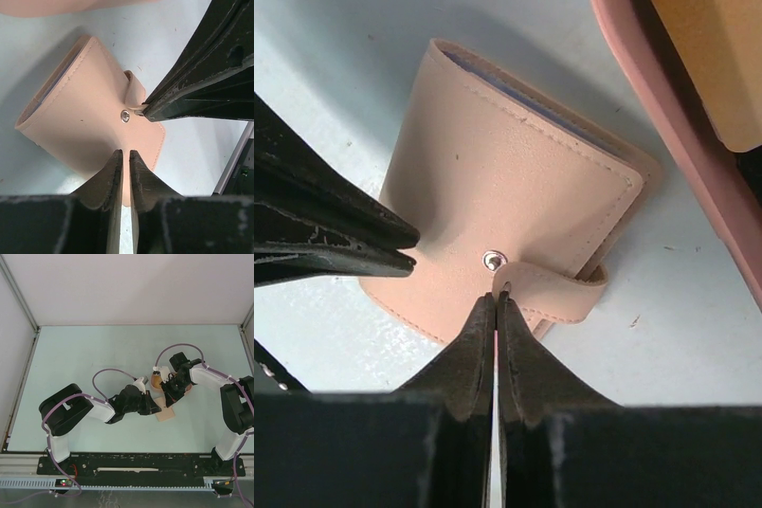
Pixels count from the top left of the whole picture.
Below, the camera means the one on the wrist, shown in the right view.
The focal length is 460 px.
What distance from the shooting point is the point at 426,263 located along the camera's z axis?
0.534 ft

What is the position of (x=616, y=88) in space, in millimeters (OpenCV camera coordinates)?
(31, -47, 129)

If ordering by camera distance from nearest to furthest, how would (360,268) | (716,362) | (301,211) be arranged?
(301,211), (360,268), (716,362)

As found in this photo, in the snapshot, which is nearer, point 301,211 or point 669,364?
point 301,211

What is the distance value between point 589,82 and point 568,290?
0.063m

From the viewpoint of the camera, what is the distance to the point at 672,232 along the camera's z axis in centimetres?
14.5

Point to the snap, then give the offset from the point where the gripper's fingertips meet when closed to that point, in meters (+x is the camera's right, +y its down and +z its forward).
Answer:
(495,259), offset (-0.001, -0.015, 0.002)

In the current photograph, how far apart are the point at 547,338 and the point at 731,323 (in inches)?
2.70

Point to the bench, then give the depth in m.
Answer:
(313,63), 0.160 m

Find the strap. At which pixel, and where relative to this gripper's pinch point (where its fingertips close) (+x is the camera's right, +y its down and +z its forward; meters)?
[558, 290], offset (0.020, -0.005, -0.001)

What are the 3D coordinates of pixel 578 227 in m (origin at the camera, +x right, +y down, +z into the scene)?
(0.021, -0.008, 0.137)

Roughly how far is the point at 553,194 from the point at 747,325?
0.081 m

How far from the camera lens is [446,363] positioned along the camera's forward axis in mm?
90

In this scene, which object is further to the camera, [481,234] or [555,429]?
[481,234]

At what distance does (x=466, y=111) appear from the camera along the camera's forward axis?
13.1cm

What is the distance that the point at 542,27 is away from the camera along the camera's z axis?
12.8cm

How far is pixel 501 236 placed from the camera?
0.480 ft

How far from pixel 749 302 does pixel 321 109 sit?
0.165 metres

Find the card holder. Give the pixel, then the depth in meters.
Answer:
[514, 180], 0.135 meters

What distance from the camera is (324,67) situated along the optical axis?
0.159 metres

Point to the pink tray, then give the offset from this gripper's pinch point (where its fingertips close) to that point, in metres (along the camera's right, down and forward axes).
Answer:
(722, 213), offset (0.048, -0.025, -0.055)

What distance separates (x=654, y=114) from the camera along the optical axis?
3.44 inches
